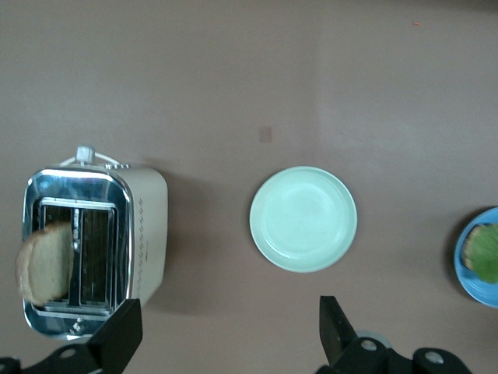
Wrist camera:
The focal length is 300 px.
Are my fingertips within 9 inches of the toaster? No.
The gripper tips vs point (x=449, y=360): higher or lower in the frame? Higher.
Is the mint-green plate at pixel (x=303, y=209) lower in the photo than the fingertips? No.
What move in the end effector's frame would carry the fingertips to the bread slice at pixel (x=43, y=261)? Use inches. 10.4 inches to the left; 2.0 inches down; 8.9 inches forward.
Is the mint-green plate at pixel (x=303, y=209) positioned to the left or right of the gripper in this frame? Right.
